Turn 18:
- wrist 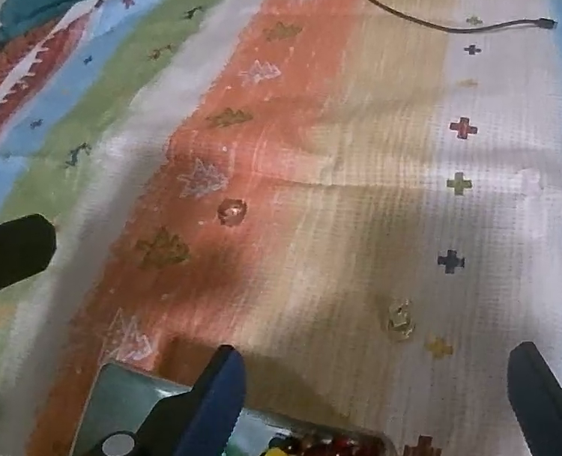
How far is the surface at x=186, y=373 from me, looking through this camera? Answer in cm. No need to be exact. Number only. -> 26
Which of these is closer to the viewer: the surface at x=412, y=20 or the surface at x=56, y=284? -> surface at x=56, y=284
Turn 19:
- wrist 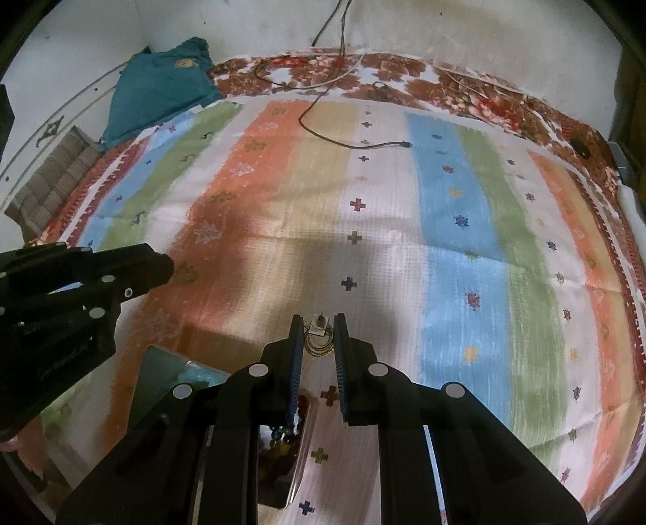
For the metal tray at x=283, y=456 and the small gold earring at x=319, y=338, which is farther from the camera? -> metal tray
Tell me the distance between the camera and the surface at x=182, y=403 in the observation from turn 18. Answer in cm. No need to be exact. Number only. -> 10
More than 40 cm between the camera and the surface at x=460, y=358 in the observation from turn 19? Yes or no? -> No.
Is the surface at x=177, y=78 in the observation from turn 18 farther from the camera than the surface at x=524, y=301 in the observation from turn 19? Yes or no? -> Yes.
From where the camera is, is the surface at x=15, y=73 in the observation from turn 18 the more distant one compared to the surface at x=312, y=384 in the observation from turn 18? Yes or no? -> Yes.
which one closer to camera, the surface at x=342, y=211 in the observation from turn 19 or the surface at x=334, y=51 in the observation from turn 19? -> surface at x=342, y=211 in the observation from turn 19
